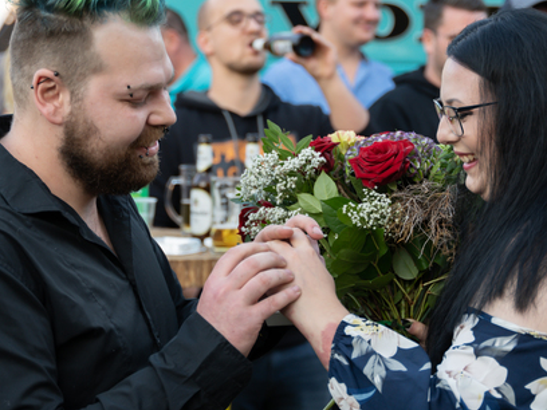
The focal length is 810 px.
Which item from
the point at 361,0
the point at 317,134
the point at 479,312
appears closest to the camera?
the point at 479,312

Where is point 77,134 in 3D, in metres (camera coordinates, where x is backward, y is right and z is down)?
(-1.81, -0.43, -0.16)

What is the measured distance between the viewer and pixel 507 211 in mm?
1675

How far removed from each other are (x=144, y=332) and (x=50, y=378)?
29cm

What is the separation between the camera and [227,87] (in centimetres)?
445

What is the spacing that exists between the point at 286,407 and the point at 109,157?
218 cm

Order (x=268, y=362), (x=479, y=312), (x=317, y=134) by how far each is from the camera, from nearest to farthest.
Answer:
(x=479, y=312) < (x=268, y=362) < (x=317, y=134)

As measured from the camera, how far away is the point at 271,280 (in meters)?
1.77

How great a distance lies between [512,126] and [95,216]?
102 cm

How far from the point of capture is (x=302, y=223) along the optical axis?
1.93 m

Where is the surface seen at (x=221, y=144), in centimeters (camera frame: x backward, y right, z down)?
(-425, -27, -32)

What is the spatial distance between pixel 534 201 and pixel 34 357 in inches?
41.2

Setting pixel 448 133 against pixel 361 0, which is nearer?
pixel 448 133

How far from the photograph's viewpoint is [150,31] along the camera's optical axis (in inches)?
72.7

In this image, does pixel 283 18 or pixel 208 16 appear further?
pixel 283 18

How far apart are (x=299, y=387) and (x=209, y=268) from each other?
72cm

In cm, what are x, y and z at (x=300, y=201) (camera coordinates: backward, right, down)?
(-202, 7, -1)

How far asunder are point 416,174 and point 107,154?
2.48ft

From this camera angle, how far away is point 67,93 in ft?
5.89

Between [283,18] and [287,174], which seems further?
[283,18]

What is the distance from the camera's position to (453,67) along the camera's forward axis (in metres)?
1.77

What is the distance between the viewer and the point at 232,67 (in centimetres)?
449

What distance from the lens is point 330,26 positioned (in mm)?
5434
